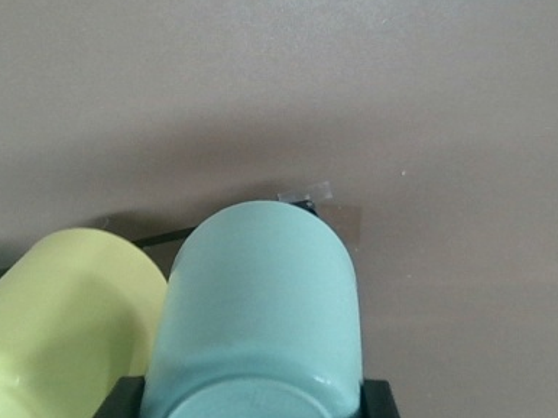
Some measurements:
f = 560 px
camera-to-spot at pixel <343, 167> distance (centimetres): 31.3
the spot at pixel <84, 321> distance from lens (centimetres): 18.9
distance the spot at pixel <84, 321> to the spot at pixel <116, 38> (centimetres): 16.7
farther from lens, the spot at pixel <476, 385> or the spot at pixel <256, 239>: spot at pixel <476, 385>
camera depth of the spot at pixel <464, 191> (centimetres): 31.8
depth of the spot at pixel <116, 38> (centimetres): 29.5
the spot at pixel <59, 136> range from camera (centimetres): 30.8
